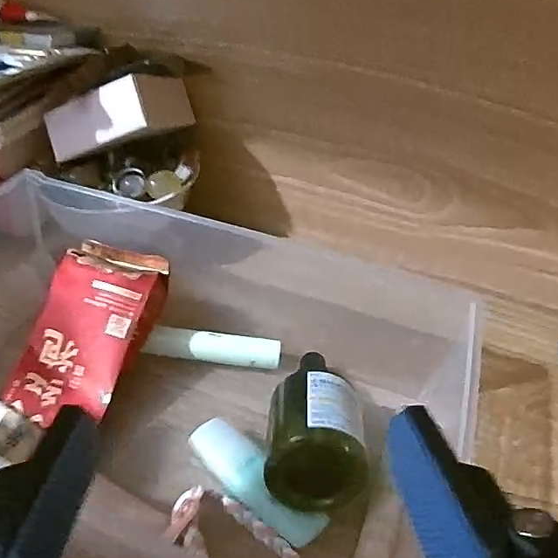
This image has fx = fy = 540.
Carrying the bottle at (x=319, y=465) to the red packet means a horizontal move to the left in the frame.
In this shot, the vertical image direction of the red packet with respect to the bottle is up.
